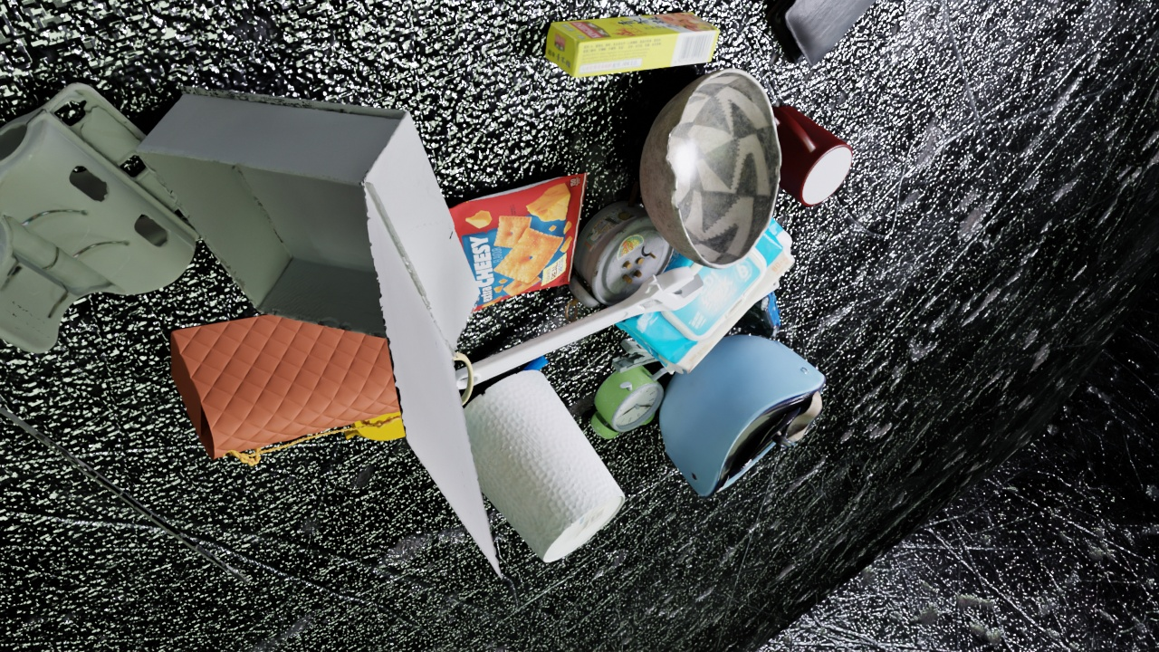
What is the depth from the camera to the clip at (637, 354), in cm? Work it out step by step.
Edges: (612, 360), (657, 360)
Actual size across the view ≈ 5.4 cm
Size in pixels = 657 - 612 = 45 px
Focal length ≈ 830 px
Distance from the camera = focal length * actual size / size in pixels = 830 * 5.4 / 45 = 99.6 cm
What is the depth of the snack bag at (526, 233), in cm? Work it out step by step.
Edges: (450, 212), (586, 176)
Actual size across the view ≈ 12.5 cm
Size in pixels = sqrt((586 - 450)^2 + (212 - 176)^2) = 141 px
Distance from the camera = focal length * actual size / size in pixels = 830 * 12.5 / 141 = 73.6 cm
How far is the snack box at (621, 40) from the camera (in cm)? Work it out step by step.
Edges: (544, 51), (717, 37)
Actual size across the view ≈ 13.9 cm
Size in pixels = sqrt((717 - 544)^2 + (51 - 37)^2) = 174 px
Distance from the camera = focal length * actual size / size in pixels = 830 * 13.9 / 174 = 66.3 cm
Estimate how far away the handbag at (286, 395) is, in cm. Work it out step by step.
Edges: (180, 394), (387, 341)
Actual size across the view ≈ 16.7 cm
Size in pixels = sqrt((387 - 180)^2 + (394 - 341)^2) = 214 px
Distance from the camera = focal length * actual size / size in pixels = 830 * 16.7 / 214 = 64.8 cm
